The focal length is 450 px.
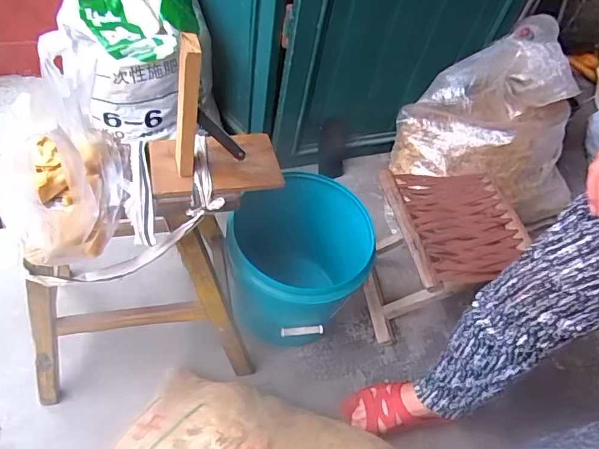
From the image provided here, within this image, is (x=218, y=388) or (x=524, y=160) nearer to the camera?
(x=218, y=388)

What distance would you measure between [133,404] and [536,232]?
1.06m

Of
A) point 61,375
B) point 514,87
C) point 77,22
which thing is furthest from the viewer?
point 514,87

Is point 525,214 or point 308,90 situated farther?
point 525,214

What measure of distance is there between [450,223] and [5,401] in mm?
885

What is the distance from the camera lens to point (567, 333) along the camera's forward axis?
0.54 m

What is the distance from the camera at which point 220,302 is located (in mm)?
708

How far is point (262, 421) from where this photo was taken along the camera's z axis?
25.10 inches

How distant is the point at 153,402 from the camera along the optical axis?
26.98 inches

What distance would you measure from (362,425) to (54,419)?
21.92 inches

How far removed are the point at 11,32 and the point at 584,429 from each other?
1524mm

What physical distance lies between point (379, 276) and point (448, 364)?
358 mm

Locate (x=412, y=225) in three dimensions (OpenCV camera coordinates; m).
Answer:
(0.208, 0.002, 0.848)

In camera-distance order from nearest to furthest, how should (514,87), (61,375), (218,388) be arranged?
(218,388) → (61,375) → (514,87)

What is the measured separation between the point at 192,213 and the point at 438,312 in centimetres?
63.9

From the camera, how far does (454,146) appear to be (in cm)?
108.1

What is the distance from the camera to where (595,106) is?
1.69 metres

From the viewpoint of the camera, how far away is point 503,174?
3.644 ft

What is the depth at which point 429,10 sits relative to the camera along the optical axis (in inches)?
40.57

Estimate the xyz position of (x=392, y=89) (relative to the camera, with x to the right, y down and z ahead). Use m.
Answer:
(0.235, -0.343, 1.157)

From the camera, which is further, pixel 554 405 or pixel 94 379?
pixel 554 405

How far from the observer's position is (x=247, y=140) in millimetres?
630

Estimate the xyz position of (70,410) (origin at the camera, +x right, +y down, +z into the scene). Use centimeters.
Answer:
(-41.9, 34.0, 78.2)
